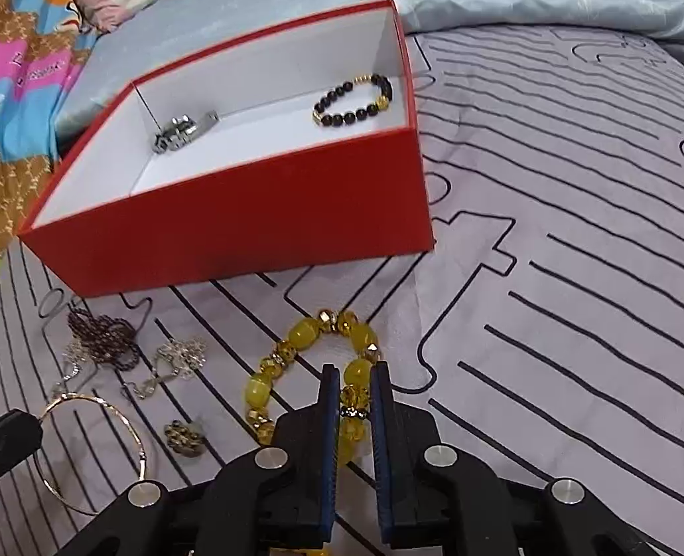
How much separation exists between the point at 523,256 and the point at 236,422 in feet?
0.47

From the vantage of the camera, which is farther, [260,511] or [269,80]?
[269,80]

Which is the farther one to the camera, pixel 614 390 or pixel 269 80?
pixel 269 80

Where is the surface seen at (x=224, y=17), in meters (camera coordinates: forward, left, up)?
(0.428, 0.150, 0.326)

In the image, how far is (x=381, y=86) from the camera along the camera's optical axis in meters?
0.28

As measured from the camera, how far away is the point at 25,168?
405mm

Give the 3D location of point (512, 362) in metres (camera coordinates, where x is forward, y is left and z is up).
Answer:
(0.146, -0.065, -0.032)

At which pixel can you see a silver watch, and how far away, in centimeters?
(184, 133), 30.8 centimeters

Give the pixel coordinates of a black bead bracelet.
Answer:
[353,98]

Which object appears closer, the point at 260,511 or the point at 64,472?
the point at 260,511

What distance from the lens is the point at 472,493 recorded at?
2.48 inches

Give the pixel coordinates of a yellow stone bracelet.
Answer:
(301,369)

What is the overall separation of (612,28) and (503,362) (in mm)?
374

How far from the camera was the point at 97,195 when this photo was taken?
0.850 ft

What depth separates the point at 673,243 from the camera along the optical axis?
0.15 m

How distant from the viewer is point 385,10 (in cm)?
24.7

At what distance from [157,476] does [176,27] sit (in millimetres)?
566

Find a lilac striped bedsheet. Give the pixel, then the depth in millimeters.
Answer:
(651, 329), 132 millimeters

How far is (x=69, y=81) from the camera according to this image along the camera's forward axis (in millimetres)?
479

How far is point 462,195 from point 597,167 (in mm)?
80

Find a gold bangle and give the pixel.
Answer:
(95, 448)

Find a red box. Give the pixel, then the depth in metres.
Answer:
[247, 222], 0.174 metres

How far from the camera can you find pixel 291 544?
6.4 cm
